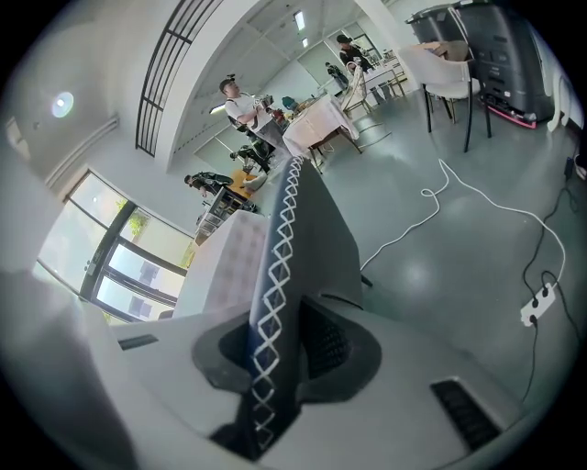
<question>Depth to the table at x=229, y=261, please.
[A] 85 cm [B] 43 cm</question>
<answer>[B]</answer>
<question>For this photo, is the spot at x=234, y=226 or the spot at x=178, y=182 closer to the camera?
[A] the spot at x=178, y=182 [B] the spot at x=234, y=226</question>
<answer>[B]</answer>
<question>Can you tell how far the spot at x=199, y=198 is from the camera?
[A] 229 cm [B] 369 cm</question>
<answer>[B]</answer>
<question>Does the camera see the spot at x=207, y=136 from a shorter distance than the spot at x=231, y=304?
[A] Yes [B] No</question>
<answer>[B]</answer>
